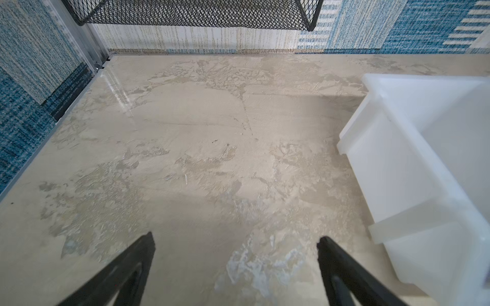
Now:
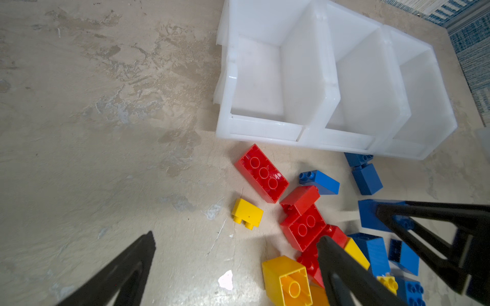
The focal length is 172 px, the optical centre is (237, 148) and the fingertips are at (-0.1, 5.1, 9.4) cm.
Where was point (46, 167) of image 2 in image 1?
out of view
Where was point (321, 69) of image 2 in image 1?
out of view
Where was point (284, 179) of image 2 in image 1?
out of view
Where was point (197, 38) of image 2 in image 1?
[314, 151]
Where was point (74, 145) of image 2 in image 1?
out of view
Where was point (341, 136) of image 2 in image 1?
out of view
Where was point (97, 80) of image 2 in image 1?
[224, 229]
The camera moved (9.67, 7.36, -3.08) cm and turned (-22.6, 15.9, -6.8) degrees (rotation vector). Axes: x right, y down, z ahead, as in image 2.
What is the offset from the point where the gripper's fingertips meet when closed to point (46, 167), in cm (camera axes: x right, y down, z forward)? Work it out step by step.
In image 1: out of view, so can't triangulate
Estimated depth ~ 16.4 cm
Right of the camera = (x - centre x) * depth / focal length = (46 - 237) * 16.4 / 172 = -18.2 cm
Down from the camera = (y - centre y) * depth / focal length = (167 - 148) * 16.4 / 172 = 1.8 cm
From the fingertips = (right, down, depth) - fingertips = (-18.2, 1.8, 16.4) - (-0.1, 5.1, 9.4) = (-18.1, -3.3, 7.0) cm
Between the fingers? no
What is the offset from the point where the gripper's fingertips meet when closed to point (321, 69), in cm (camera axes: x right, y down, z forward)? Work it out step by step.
In image 1: out of view, so can't triangulate
Estimated depth ~ 19.7 cm
Right of the camera ~ 9.7 cm
Down from the camera ~ -8.5 cm
From the fingertips = (right, down, depth) - fingertips = (9.7, -8.5, 19.7) - (-0.1, 5.1, 9.4) = (9.8, -13.6, 10.3) cm
Between the fingers? no
